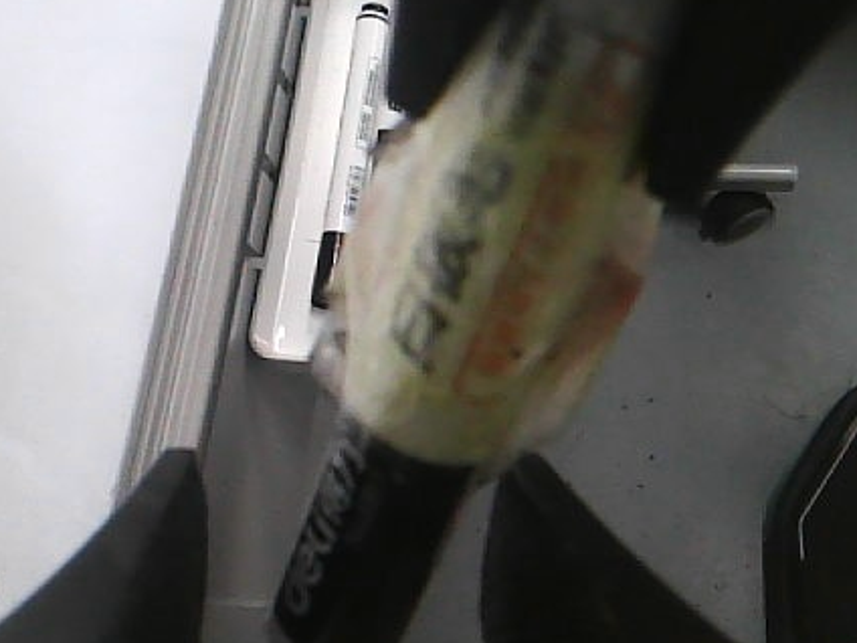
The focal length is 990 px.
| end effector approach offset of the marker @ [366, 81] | 33.7 centimeters |
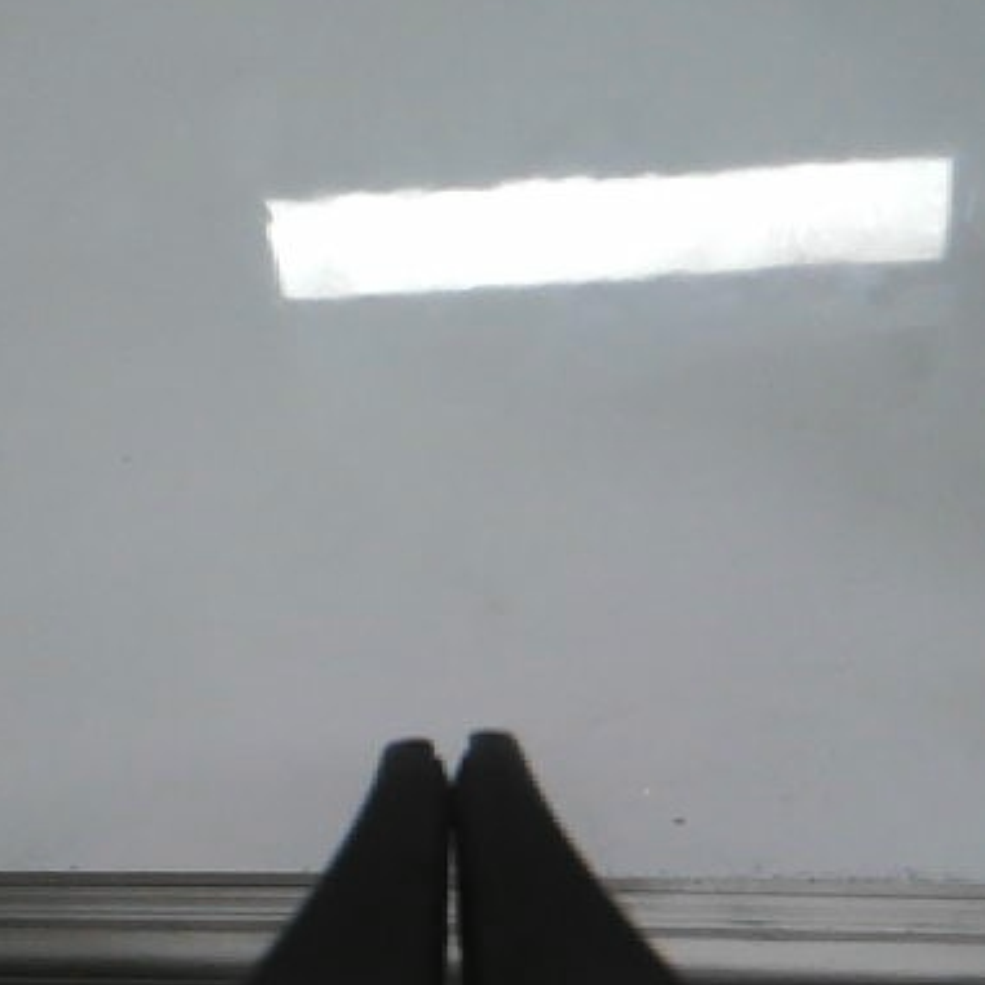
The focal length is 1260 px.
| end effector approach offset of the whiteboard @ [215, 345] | 19.8 centimeters |
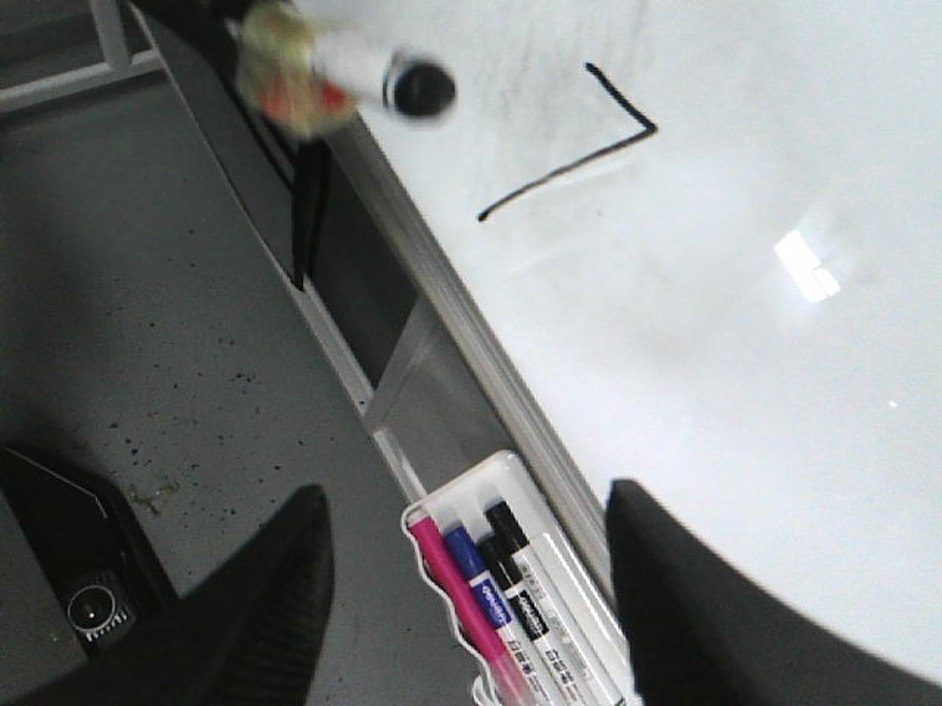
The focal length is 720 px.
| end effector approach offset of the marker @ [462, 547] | 26.7 centimeters |
